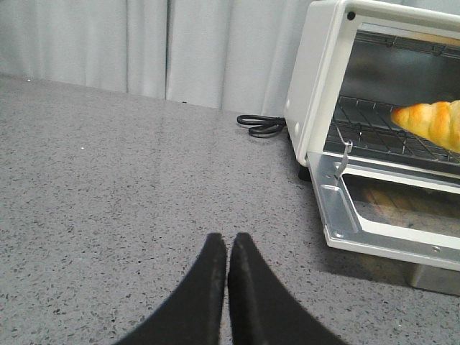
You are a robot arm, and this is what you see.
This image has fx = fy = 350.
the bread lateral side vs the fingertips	right
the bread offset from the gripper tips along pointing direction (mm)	262
